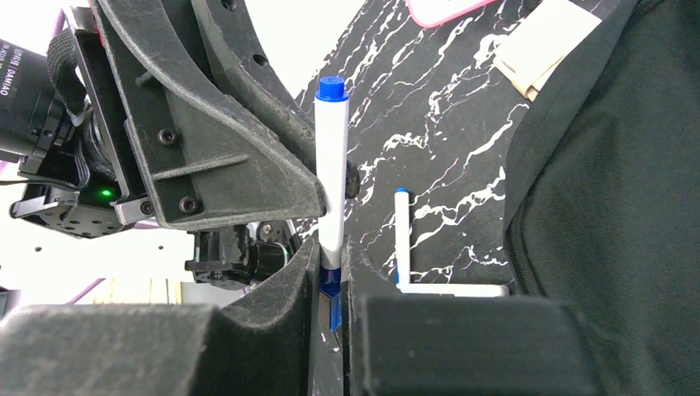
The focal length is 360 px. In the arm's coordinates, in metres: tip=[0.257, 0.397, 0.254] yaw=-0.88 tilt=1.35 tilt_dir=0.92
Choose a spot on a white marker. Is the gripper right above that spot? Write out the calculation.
White marker: at (331, 103)
Where the gripper would land: (331, 244)
Offset right in the picture ≈ 0.045 m
Offset up in the picture ≈ 0.023 m
Picture right, in the arm's axes = (cos(yaw), sin(yaw)) = (cos(-0.88), sin(-0.88)) = (0.637, -0.771)
Picture up, in the arm's axes = (-sin(yaw), cos(yaw)) = (0.771, 0.637)
Move = offset right · picture right + offset up · picture up = 0.045 · (0.637, -0.771) + 0.023 · (0.771, 0.637) = (0.046, -0.020) m
Target = tip + move = (0.257, 0.397) + (0.046, -0.020) = (0.303, 0.377) m
Length of the move = √(0.046² + (-0.020)²) = 0.050 m
Lined up (within 0.02 m)? 0.050 ≥ 0.02, so no
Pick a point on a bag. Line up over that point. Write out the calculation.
Bag: at (601, 219)
Where the gripper would land: (331, 244)
Offset right in the picture ≈ 0.072 m
Offset up in the picture ≈ 0.037 m
Picture right, in the arm's axes = (cos(yaw), sin(yaw)) = (cos(-0.88), sin(-0.88)) = (0.637, -0.771)
Picture up, in the arm's axes = (-sin(yaw), cos(yaw)) = (0.771, 0.637)
Move = offset right · picture right + offset up · picture up = 0.072 · (0.637, -0.771) + 0.037 · (0.771, 0.637) = (0.074, -0.032) m
Target = tip + move = (0.257, 0.397) + (0.074, -0.032) = (0.331, 0.365) m
Length of the move = √(0.074² + (-0.032)²) = 0.081 m
Lined up before the move (within 0.02 m)? 0.081 ≥ 0.02, so no
